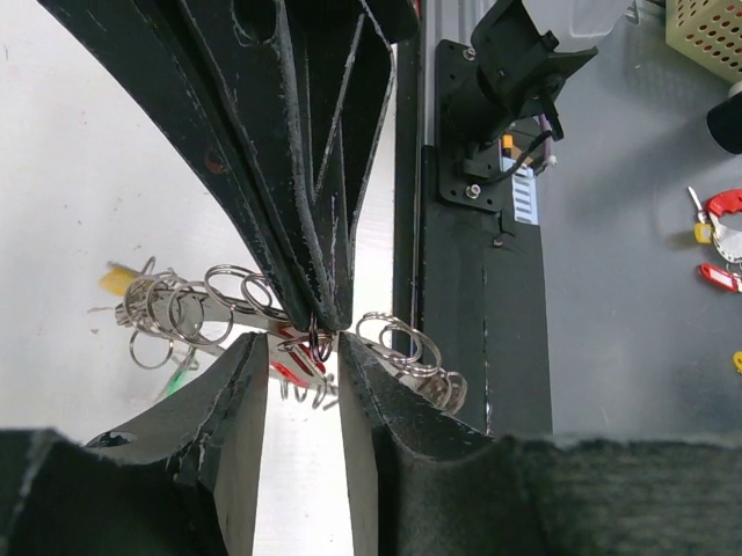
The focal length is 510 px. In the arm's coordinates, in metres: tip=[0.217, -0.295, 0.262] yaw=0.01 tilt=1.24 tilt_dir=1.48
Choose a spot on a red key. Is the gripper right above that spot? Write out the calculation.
Red key: pixel (296, 360)
Spot straight below the gripper: (296, 348)
Gap right in the image ≈ 0.000 m
Gap up in the image ≈ -0.003 m
Image right, in the arm's axes = (cos(yaw), sin(yaw)) = (cos(0.01), sin(0.01)) = (1.000, 0.010)
Image up, in the arm's axes = (-sin(yaw), cos(yaw)) = (-0.010, 1.000)
Move = gap right × image right + gap up × image up = 0.000 × (1.000, 0.010) + (-0.003) × (-0.010, 1.000) = (0.000, -0.003) m
New position = tip + move = (0.217, -0.295) + (0.000, -0.003) = (0.217, -0.298) m
Distance to move = √(0.000² + (-0.003)²) = 0.003 m
Lined up (within 0.02 m)? 0.003 < 0.02, so yes
